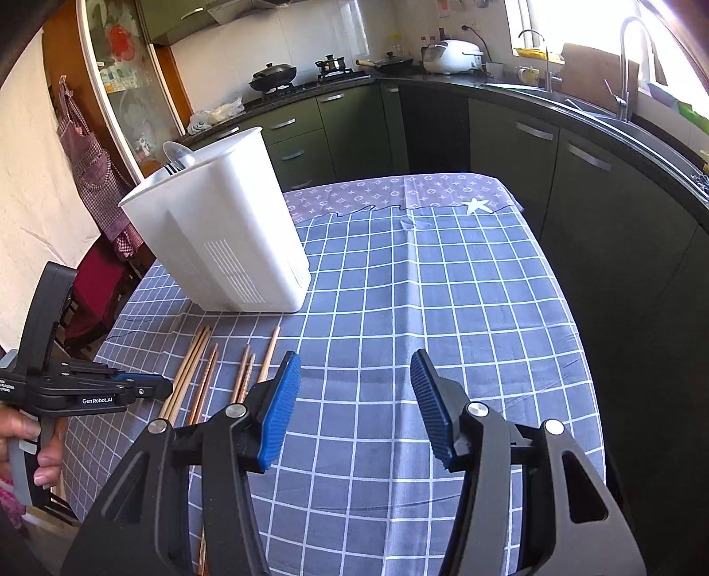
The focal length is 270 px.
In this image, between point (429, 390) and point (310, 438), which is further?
point (310, 438)

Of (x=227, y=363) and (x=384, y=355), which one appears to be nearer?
(x=384, y=355)

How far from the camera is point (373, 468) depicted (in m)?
0.15

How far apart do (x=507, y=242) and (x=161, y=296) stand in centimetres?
45.7

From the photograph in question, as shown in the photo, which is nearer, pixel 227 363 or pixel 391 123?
pixel 227 363

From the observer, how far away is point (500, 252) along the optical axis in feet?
0.82

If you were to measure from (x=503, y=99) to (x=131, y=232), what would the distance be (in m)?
1.60

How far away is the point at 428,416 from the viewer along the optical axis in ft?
0.29

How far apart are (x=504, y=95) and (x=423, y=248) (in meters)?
0.67

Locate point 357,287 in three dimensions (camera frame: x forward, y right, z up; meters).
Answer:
(0.258, 0.005, 0.005)

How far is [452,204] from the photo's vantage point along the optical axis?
0.32 meters

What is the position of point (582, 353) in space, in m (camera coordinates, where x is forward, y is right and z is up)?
(0.158, 0.186, -0.050)

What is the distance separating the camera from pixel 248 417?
0.244 feet

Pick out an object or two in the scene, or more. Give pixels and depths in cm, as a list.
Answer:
- metal spoon (177, 154): 17.6 cm

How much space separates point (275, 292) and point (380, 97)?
66.11 inches

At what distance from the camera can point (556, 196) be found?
538 mm

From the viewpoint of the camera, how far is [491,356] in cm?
18.2

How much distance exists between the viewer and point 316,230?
33.7 centimetres
